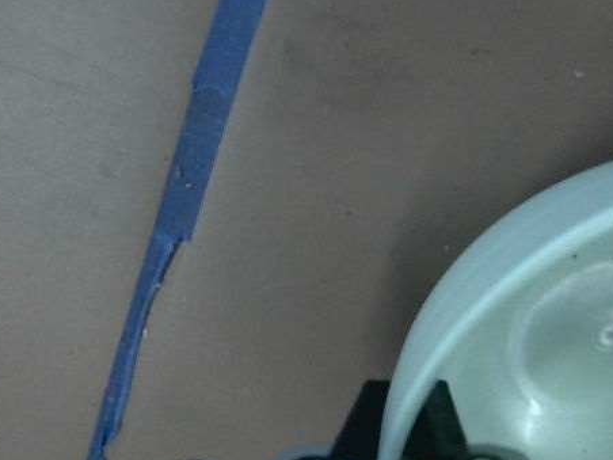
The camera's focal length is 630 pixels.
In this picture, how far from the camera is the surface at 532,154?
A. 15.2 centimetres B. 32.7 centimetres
A
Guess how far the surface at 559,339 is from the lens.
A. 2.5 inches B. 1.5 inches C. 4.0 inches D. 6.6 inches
D
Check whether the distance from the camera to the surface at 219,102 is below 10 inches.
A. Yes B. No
A
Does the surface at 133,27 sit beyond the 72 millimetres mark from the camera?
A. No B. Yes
B
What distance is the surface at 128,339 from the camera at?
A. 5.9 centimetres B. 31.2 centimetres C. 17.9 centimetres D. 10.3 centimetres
C
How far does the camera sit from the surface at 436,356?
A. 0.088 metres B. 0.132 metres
B
